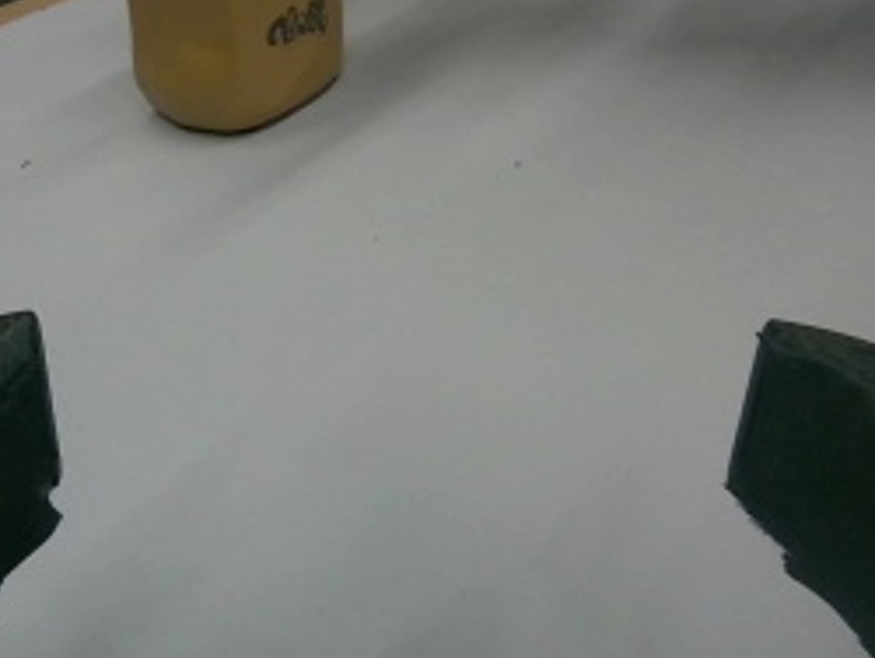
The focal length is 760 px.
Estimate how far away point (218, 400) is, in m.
0.189
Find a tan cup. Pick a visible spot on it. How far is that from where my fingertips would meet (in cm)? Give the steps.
Where the fingertips would meet: pixel (407, 395), depth ≈ 11.2 cm
Tan cup: pixel (236, 43), depth ≈ 26.2 cm
Ahead = object depth - fingertip depth = 26.2 - 11.2 = 15.0 cm
Right of the fingertips ≈ -4.6 cm
Down from the fingertips ≈ -11.9 cm
Distance = sqrt(ahead^2 + right^2 + down^2) = sqrt(15.0^2 + (-4.6)^2 + (-11.9)^2) = 19.7 cm
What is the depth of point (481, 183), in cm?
24.9
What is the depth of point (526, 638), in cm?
13.8
